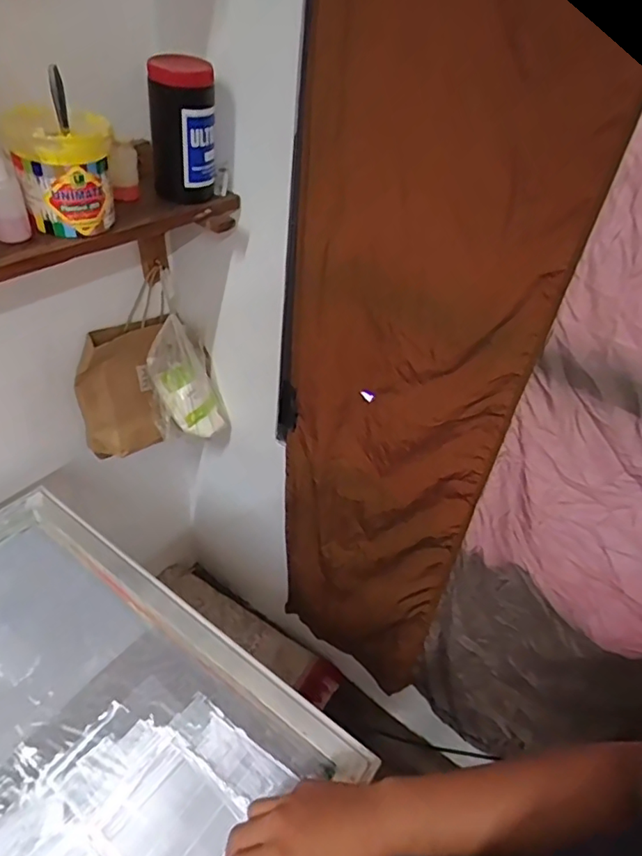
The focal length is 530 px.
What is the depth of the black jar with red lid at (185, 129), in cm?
76.8
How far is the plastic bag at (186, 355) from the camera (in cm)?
107.4
